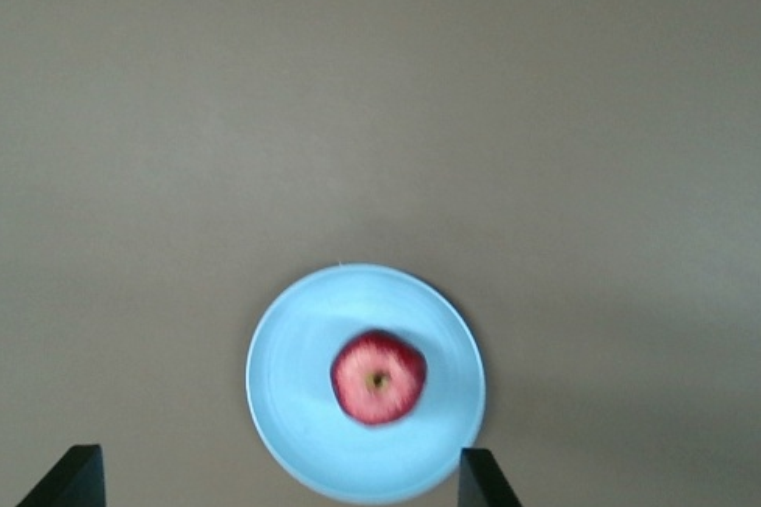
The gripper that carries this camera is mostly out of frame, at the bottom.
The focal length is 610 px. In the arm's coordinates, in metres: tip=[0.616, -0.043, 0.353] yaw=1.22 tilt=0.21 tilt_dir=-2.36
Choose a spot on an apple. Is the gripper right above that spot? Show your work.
Apple: pixel (378, 372)
Spot straight below the gripper: (380, 337)
Offset right in the image ≈ -0.001 m
Offset up in the image ≈ -0.025 m
Image right, in the arm's axes = (cos(yaw), sin(yaw)) = (cos(1.22), sin(1.22)) = (0.344, 0.939)
Image up, in the arm's axes = (-sin(yaw), cos(yaw)) = (-0.939, 0.344)
Move = offset right × image right + offset up × image up = -0.001 × (0.344, 0.939) + (-0.025) × (-0.939, 0.344) = (0.023, -0.010) m
Goal = tip + move = (0.616, -0.043) + (0.023, -0.010) = (0.639, -0.053) m
Distance to move = √(0.023² + (-0.010)²) = 0.025 m
Lined up (within 0.02 m)? 0.025 ≥ 0.02, so no
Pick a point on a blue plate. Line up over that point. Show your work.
Blue plate: pixel (354, 462)
Spot straight below the gripper: (380, 337)
Offset right in the image ≈ -0.031 m
Offset up in the image ≈ -0.118 m
Image right, in the arm's axes = (cos(yaw), sin(yaw)) = (cos(1.22), sin(1.22)) = (0.344, 0.939)
Image up, in the arm's axes = (-sin(yaw), cos(yaw)) = (-0.939, 0.344)
Move = offset right × image right + offset up × image up = -0.031 × (0.344, 0.939) + (-0.118) × (-0.939, 0.344) = (0.100, -0.070) m
Goal = tip + move = (0.616, -0.043) + (0.100, -0.070) = (0.716, -0.113) m
Distance to move = √(0.100² + (-0.070)²) = 0.122 m
Lined up to begin with (within 0.02 m)? 0.122 ≥ 0.02, so no
